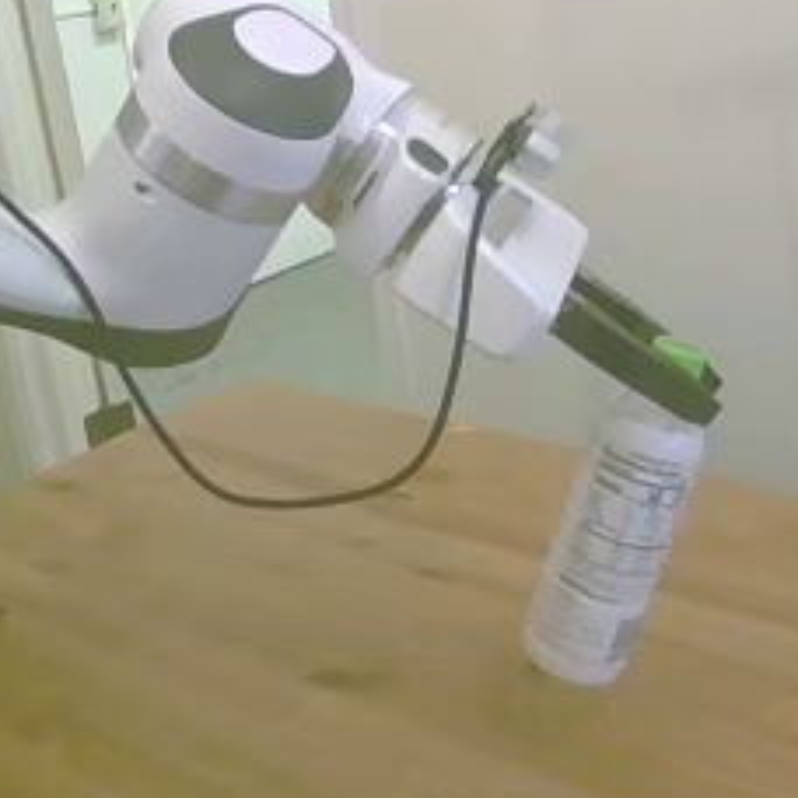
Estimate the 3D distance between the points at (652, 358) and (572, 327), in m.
0.045
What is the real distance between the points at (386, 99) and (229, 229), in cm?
12.1
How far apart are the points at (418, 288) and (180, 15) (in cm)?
18.2
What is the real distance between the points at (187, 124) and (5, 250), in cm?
10.0
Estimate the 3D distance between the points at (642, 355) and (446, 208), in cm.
13.7
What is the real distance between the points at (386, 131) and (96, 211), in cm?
14.9
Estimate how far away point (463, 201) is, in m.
0.669
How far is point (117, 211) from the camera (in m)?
0.633
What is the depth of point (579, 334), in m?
0.701
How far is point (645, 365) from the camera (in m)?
0.705
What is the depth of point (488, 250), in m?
0.636
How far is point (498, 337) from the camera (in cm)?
63.8
